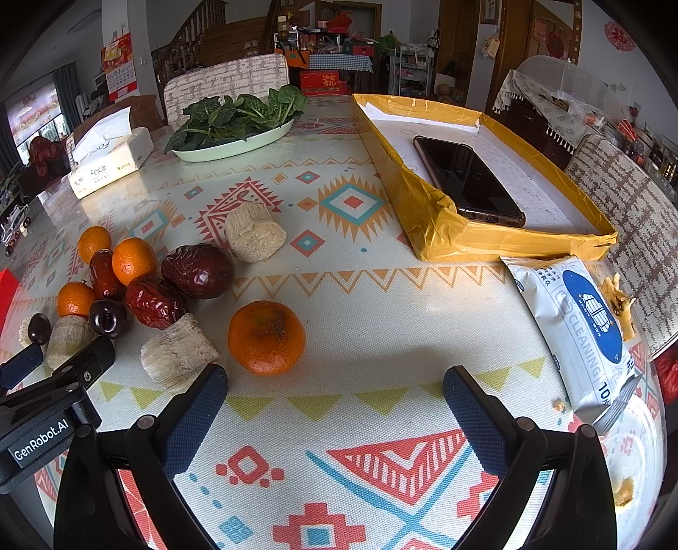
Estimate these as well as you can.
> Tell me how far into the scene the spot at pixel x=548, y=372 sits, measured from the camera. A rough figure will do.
109 mm
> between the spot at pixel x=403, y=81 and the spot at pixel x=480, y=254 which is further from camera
The spot at pixel x=403, y=81
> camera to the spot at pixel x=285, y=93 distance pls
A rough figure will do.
235 mm
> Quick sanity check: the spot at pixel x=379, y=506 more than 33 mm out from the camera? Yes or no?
Yes
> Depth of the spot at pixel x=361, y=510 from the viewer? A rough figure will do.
79 mm
